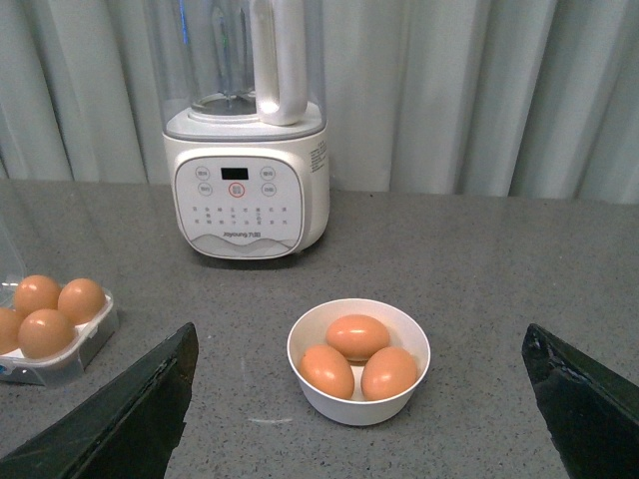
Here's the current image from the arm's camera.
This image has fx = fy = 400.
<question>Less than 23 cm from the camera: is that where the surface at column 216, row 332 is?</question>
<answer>No</answer>
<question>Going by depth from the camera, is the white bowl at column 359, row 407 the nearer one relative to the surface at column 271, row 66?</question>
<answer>Yes</answer>
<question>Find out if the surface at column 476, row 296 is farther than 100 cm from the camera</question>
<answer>No</answer>
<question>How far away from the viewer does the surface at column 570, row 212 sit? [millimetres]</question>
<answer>Seen from the camera, the surface at column 570, row 212 lies at a depth of 664 mm.</answer>
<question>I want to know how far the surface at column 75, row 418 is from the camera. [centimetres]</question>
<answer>The surface at column 75, row 418 has a depth from the camera of 6.8 cm.</answer>
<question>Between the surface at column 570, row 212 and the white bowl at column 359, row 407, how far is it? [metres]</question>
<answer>The straight-line distance between the white bowl at column 359, row 407 and the surface at column 570, row 212 is 0.567 m.</answer>
